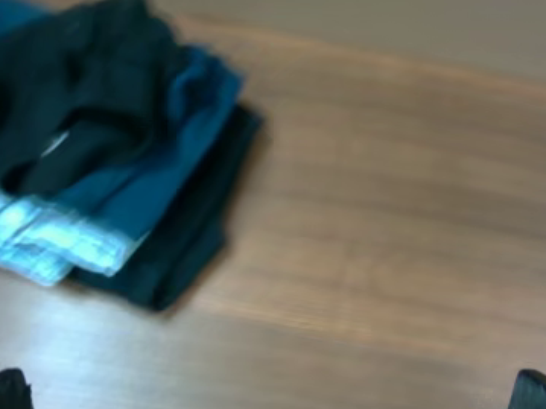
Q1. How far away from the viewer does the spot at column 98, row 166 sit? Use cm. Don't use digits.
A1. Forty-four centimetres.

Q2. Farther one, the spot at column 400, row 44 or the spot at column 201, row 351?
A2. The spot at column 400, row 44.

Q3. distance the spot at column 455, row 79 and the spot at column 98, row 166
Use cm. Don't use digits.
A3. Forty-six centimetres.

